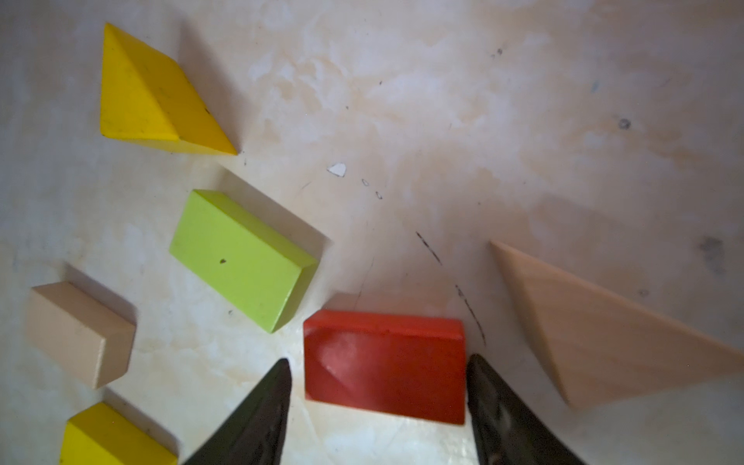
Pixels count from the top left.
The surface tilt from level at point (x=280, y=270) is 2 degrees.
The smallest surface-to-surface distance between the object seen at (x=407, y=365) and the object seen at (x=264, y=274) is 0.9 centimeters.
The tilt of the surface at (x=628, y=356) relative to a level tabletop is 2 degrees.
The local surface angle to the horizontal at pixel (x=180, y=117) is 89 degrees.
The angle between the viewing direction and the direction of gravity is 15 degrees.
